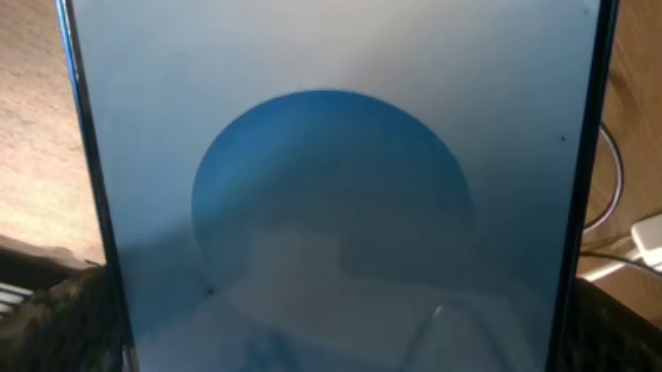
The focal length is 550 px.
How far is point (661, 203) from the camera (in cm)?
39.9
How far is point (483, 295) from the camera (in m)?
0.085
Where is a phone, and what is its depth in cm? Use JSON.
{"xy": [337, 32], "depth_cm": 7.1}
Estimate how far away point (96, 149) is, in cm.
8.1
